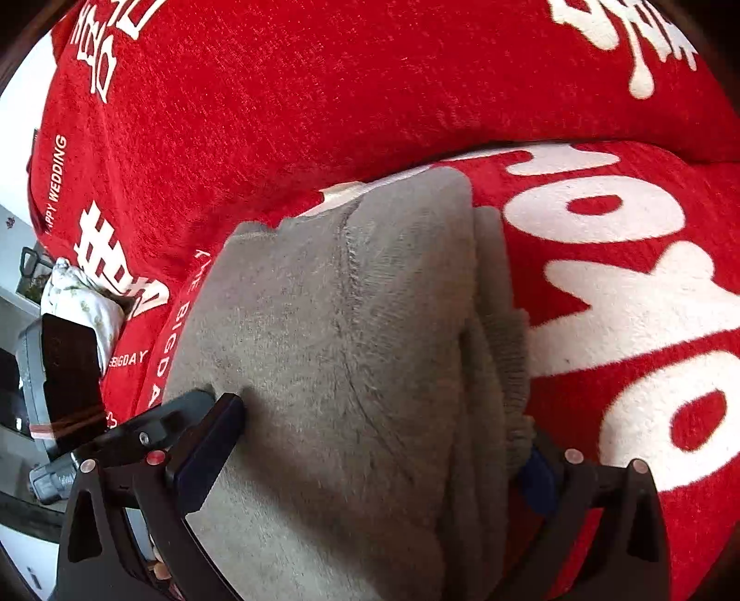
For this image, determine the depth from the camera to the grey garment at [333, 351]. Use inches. Somewhere near 4.2 inches.
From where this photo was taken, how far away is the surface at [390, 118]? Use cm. About 15.9 centimeters.
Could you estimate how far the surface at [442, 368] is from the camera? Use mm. Depth: 93 millimeters.
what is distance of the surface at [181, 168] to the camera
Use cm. Close to 21.1 centimeters.
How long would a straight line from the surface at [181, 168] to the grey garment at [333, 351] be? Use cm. Looks like 25.4 centimeters.
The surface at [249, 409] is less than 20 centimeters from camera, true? yes
